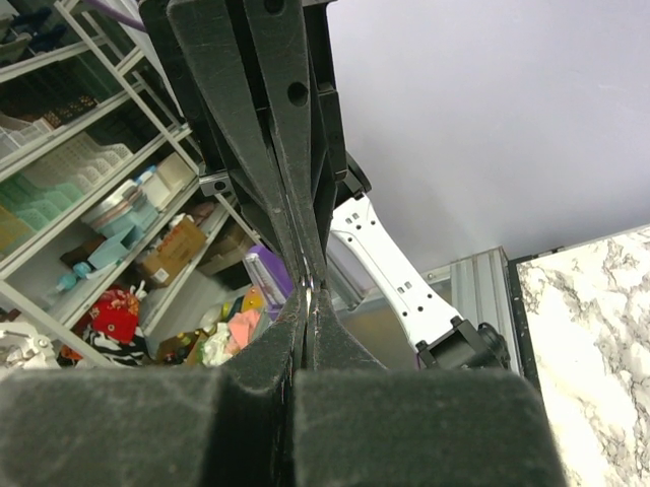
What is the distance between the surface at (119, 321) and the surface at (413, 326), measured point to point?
172.0 centimetres.

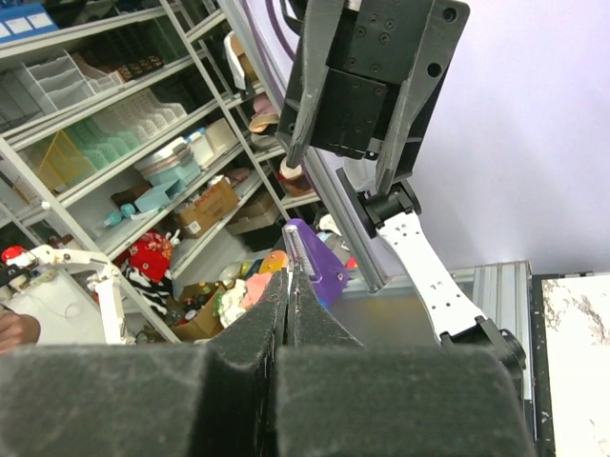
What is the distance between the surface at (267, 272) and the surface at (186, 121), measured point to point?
109.5 centimetres.

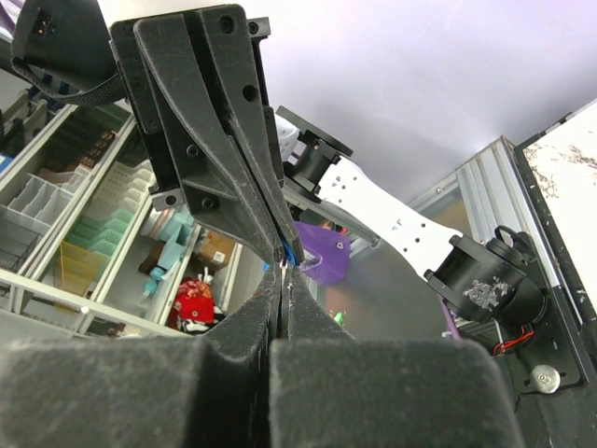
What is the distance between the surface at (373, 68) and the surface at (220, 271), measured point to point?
191.8 centimetres.

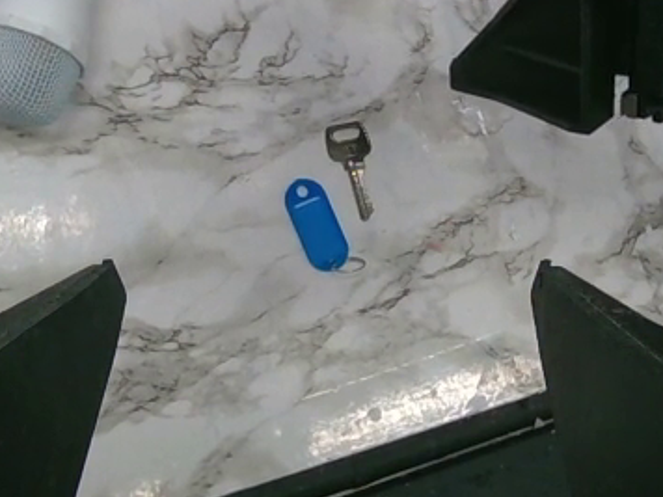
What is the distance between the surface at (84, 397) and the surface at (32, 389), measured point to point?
2.1 centimetres.

